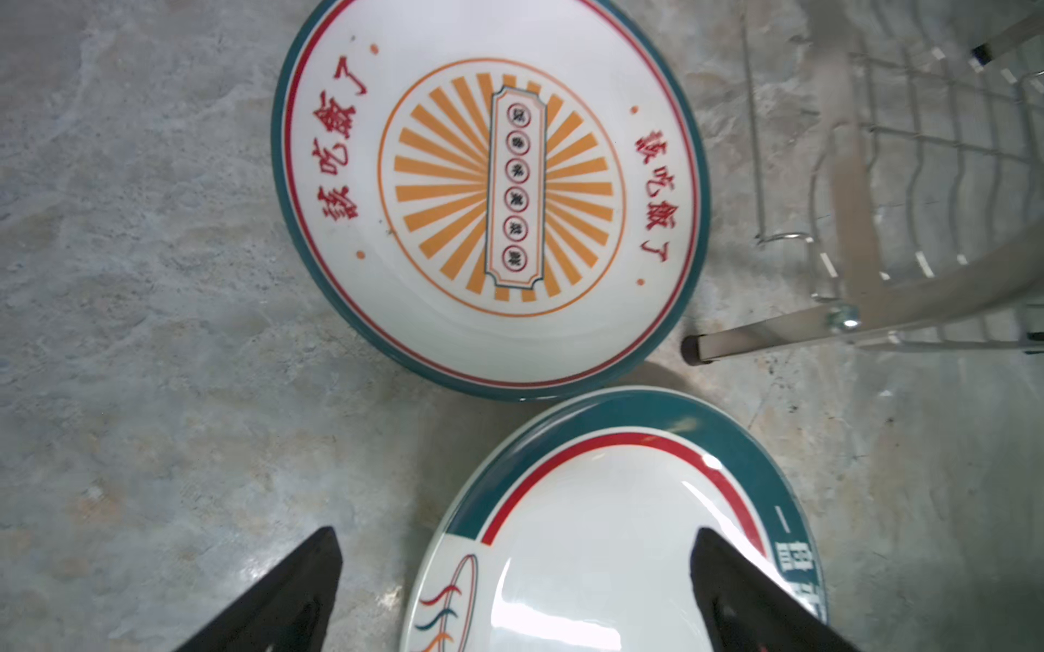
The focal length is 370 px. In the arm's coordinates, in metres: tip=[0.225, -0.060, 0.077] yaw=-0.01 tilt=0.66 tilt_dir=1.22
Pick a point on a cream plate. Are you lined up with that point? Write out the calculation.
Cream plate: at (487, 152)
Going straight down, the gripper lands at: (477, 493)
Offset right in the picture ≈ 0.006 m
Offset up in the picture ≈ 0.146 m
Picture right, in the arm's axes = (cos(yaw), sin(yaw)) = (cos(-0.01), sin(-0.01)) = (1.000, -0.010)
Picture up, in the arm's axes = (-sin(yaw), cos(yaw)) = (0.010, 1.000)
Move = offset right × picture right + offset up × picture up = 0.006 × (1.000, -0.010) + 0.146 × (0.010, 1.000) = (0.007, 0.146) m
Target = tip + move = (0.225, -0.060) + (0.007, 0.146) = (0.232, 0.086) m
Distance to move = √(0.007² + 0.146²) = 0.146 m
Lined up (within 0.02 m)? 0.146 ≥ 0.02, so no
